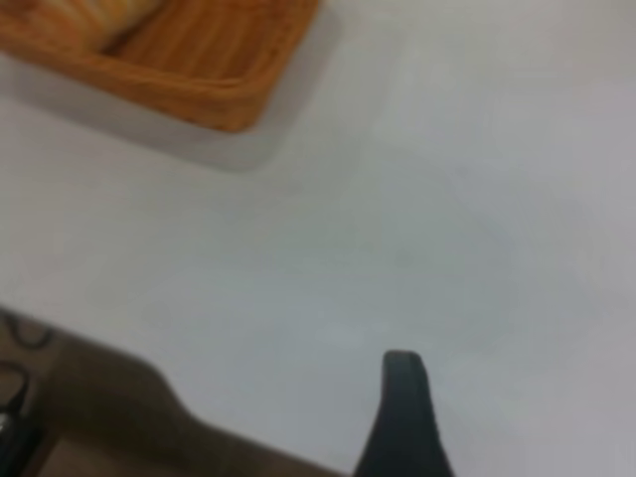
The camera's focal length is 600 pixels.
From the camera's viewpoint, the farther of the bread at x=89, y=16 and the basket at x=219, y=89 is the bread.
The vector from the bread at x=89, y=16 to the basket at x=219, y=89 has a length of 153 millimetres.
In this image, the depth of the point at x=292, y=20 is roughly 437 millimetres.
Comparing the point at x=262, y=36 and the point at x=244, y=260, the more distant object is the point at x=262, y=36.
